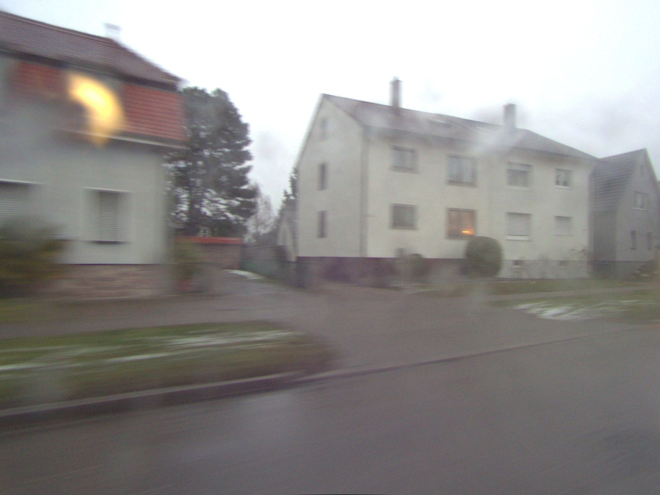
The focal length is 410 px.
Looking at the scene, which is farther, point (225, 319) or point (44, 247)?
point (44, 247)

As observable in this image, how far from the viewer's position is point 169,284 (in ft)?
49.7

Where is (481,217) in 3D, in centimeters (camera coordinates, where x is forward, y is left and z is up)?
(2212, -838, 160)

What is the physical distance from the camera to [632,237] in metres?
28.4

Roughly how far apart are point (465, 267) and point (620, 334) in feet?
41.5

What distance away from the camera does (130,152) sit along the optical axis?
12.2 metres

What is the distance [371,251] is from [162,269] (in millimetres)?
9844

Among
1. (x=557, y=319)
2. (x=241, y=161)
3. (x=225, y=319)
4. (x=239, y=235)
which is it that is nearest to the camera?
(x=225, y=319)

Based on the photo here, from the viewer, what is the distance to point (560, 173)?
24679 millimetres

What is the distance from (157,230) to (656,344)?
41.2ft

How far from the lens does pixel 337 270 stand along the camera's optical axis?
21.6 m

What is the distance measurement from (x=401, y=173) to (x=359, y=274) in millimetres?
5384

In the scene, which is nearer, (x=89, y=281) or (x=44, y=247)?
(x=44, y=247)

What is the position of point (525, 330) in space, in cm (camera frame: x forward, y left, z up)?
(794, -389, -159)

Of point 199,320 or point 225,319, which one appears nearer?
point 199,320

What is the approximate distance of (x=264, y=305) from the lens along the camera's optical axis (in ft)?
36.7

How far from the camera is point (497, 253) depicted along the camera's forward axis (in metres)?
19.7

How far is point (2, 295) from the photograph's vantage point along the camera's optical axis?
10574mm

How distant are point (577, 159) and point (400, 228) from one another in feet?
44.1

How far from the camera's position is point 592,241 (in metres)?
28.3

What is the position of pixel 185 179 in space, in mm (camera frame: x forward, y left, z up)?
(36538, 12788, 5807)

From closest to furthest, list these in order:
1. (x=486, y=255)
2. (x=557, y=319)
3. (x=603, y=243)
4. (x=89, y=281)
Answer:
(x=557, y=319) < (x=89, y=281) < (x=486, y=255) < (x=603, y=243)

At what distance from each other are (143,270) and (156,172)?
2881 mm
